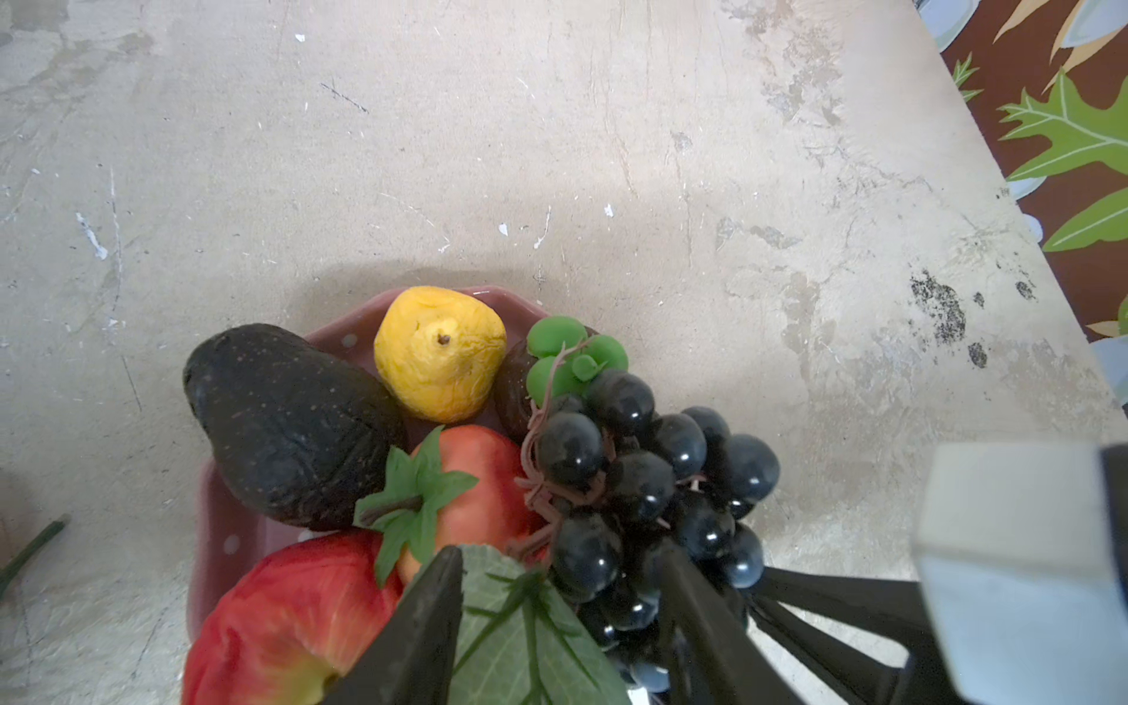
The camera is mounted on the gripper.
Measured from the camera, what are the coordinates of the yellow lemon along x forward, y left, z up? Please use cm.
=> (14.6, 4.5, -0.2)
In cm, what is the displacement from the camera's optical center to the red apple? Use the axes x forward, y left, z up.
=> (11.0, 7.5, -6.9)
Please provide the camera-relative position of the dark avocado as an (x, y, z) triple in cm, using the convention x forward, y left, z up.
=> (12.9, 9.0, -2.4)
